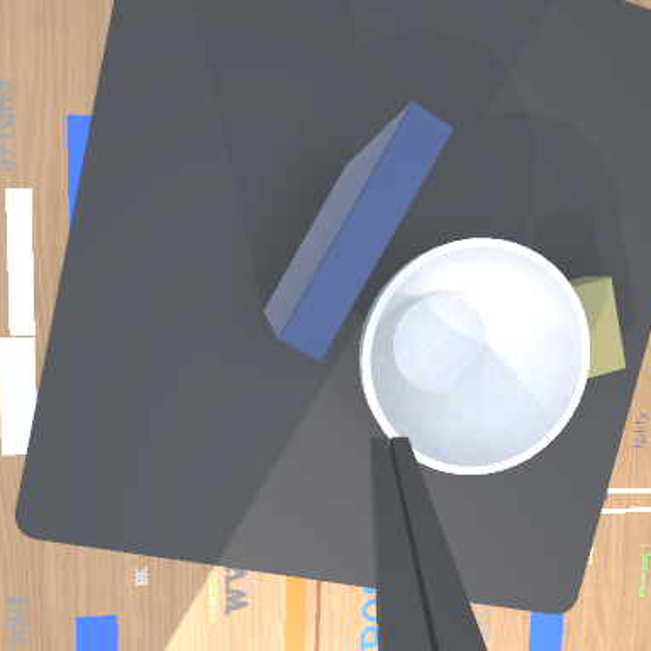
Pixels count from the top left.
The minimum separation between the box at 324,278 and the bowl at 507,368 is 2.3 cm.
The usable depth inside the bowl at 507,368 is 5.3 cm.
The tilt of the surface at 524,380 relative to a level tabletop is 59°.
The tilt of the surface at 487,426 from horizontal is 62°.
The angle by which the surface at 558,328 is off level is 75°.
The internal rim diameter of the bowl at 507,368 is 11.0 cm.
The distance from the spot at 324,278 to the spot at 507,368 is 17.3 cm.
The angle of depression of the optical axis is 79°.
